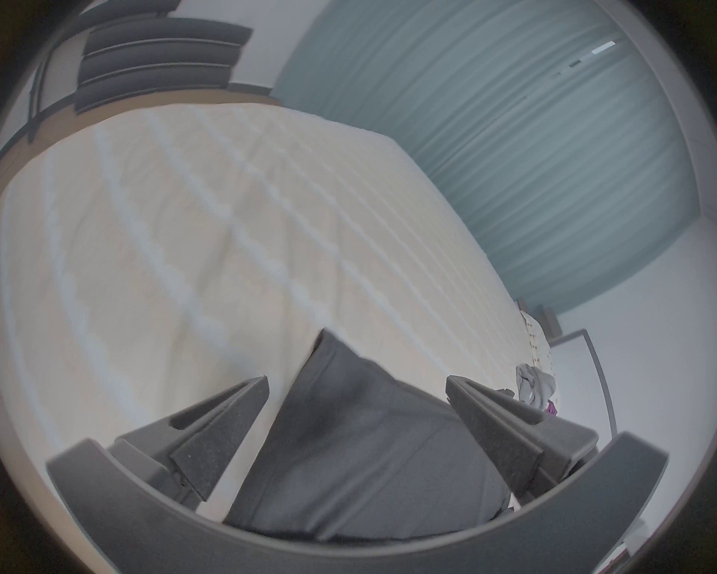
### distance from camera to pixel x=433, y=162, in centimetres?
Pixel x=433, y=162 sits 114.4cm from the camera.

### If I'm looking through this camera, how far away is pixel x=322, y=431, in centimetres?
In camera coordinates, pixel x=322, y=431 has a depth of 12.8cm.

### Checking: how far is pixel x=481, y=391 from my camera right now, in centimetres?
From the lens, pixel x=481, y=391 is about 7.0cm away.

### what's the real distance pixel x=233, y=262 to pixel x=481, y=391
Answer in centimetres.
A straight line from pixel x=233, y=262 to pixel x=481, y=391 would be 19.4cm long.

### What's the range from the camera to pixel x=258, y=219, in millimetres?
Relative to the camera, pixel x=258, y=219 sits at a depth of 185mm.

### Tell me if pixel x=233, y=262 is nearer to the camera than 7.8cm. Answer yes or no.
No

